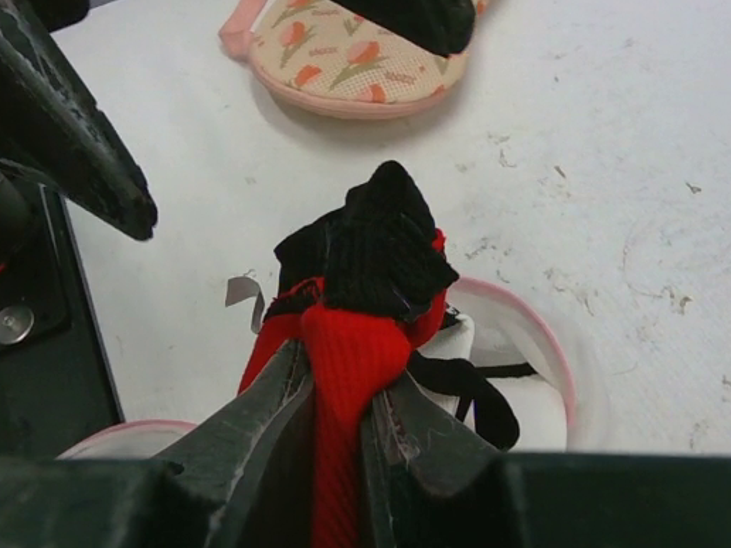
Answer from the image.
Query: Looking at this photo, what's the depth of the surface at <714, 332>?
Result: 386 mm.
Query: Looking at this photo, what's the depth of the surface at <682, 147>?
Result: 463 mm.
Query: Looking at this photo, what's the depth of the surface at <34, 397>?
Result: 391 mm.
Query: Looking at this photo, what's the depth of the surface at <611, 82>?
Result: 502 mm.
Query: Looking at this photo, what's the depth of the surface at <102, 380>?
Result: 396 mm.
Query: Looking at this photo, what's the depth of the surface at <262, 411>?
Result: 98 mm.
